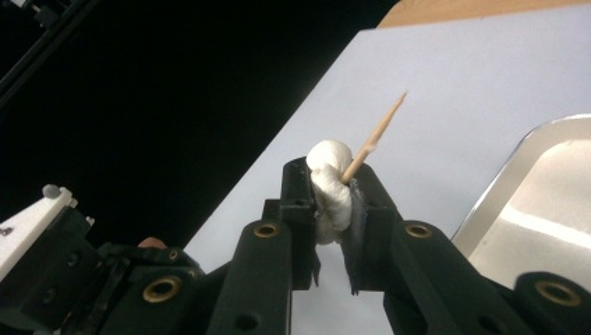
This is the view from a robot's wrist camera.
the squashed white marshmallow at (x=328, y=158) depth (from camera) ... 104 mm
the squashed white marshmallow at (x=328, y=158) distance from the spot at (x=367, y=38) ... 416 mm
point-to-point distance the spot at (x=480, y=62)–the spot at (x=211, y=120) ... 704 mm
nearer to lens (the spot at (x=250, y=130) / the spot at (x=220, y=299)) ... The spot at (x=220, y=299)
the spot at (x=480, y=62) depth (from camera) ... 294 mm
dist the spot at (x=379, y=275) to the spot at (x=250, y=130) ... 847 mm
